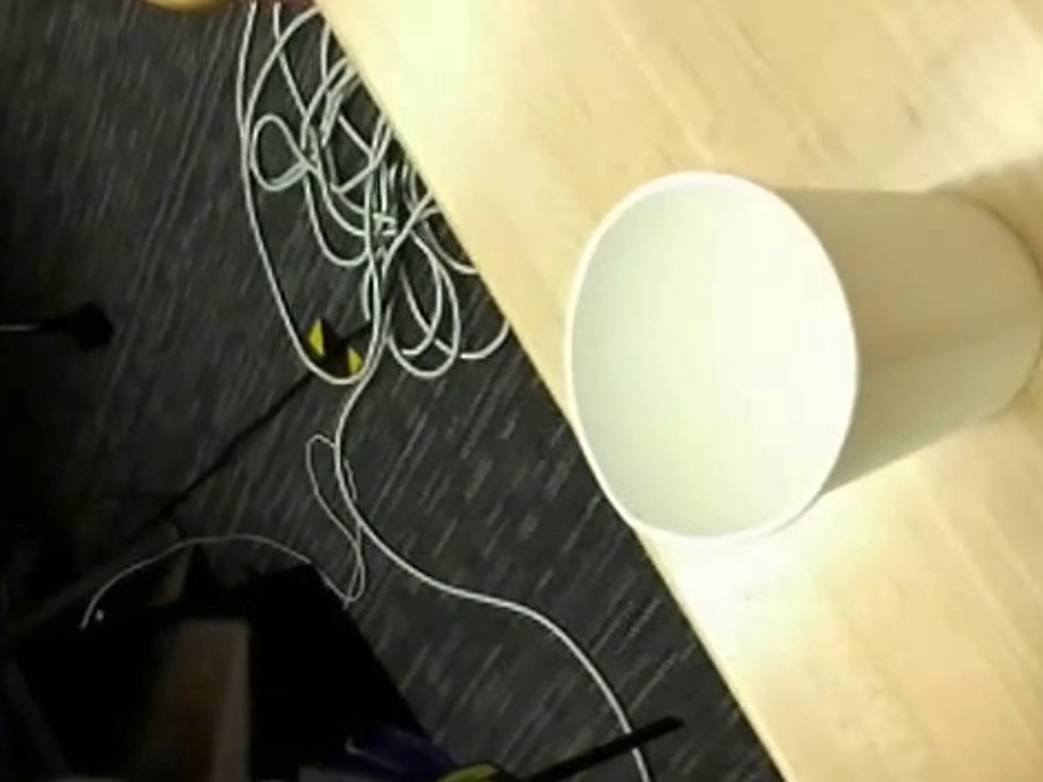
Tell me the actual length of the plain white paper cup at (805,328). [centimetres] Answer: 10.4 cm
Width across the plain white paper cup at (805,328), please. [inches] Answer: 2.9 in
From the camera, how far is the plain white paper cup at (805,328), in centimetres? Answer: 34.1 cm
